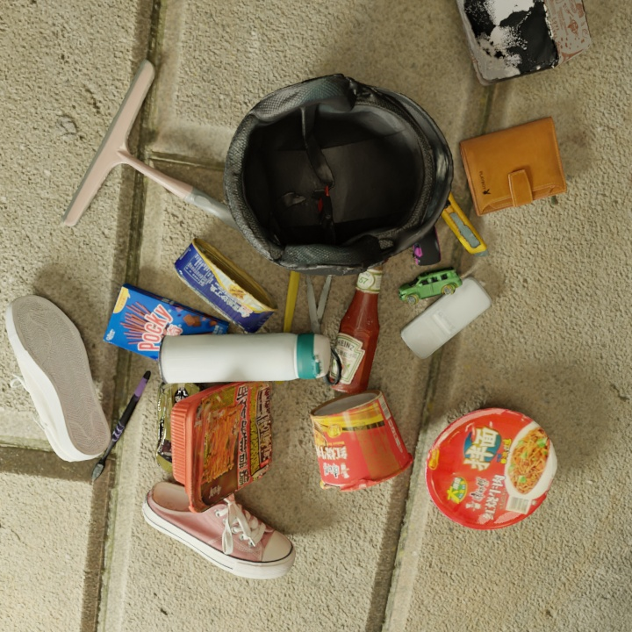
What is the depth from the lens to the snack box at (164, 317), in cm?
113.3
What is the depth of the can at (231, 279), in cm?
109.9
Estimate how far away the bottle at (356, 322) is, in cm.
113.0
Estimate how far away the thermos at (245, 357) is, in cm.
109.1
